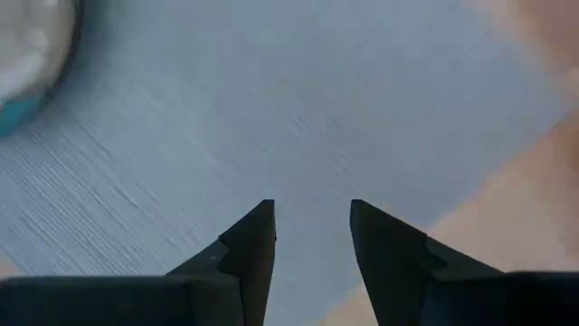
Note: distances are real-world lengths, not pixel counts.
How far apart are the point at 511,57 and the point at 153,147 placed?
8.59 inches

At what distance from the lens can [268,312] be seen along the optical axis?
0.664ft

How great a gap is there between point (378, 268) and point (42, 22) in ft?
0.758

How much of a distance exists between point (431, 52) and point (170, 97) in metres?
0.158

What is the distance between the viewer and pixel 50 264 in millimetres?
226

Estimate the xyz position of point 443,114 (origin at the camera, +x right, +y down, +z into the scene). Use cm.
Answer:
(8.8, -2.8, 16.5)

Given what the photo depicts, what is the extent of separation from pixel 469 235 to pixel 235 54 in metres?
0.177

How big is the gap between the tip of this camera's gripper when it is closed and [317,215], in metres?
0.078

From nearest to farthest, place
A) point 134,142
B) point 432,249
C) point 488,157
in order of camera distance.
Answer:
point 432,249, point 488,157, point 134,142

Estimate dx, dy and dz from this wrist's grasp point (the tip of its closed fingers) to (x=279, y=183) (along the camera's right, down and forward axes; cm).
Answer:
(-1.6, -0.6, 7.8)

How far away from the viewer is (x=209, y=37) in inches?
7.08

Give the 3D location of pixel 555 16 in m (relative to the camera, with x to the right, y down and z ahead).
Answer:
(0.136, -0.075, 0.148)

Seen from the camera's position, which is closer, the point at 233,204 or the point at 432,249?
the point at 432,249

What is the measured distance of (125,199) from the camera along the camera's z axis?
0.207 m

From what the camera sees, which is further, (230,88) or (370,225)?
(230,88)

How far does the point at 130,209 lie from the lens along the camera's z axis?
207 mm

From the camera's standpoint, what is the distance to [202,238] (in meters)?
0.201

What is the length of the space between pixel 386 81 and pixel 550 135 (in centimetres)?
9.2

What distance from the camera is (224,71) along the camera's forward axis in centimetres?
18.1

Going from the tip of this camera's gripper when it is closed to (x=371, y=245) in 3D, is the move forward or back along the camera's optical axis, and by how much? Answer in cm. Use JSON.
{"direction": "back", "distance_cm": 2.3}

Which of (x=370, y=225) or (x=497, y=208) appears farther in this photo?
(x=497, y=208)

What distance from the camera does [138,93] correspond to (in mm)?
193

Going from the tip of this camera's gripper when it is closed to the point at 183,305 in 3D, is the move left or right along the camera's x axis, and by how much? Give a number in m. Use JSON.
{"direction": "left", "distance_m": 0.023}

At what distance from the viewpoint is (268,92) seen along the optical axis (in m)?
0.179

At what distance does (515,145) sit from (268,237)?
0.156 metres

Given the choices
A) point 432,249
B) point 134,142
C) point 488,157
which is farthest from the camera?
point 134,142

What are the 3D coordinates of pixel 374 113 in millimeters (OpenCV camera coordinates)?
(50, -29, 171)
